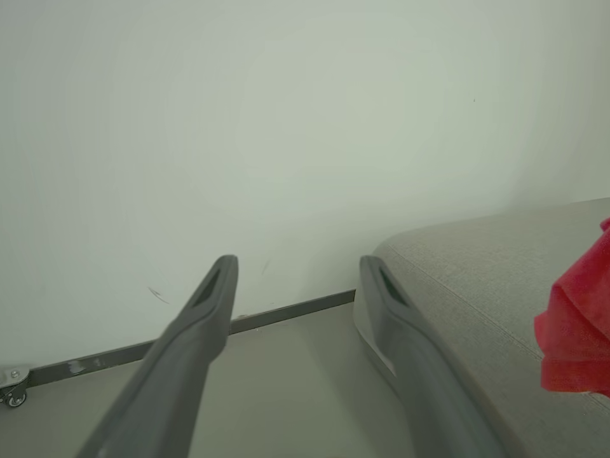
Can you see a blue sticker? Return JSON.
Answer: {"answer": false}
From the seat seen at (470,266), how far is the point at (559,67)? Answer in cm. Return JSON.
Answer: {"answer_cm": 89.8}
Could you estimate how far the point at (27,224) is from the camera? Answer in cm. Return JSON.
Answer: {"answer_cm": 57.1}
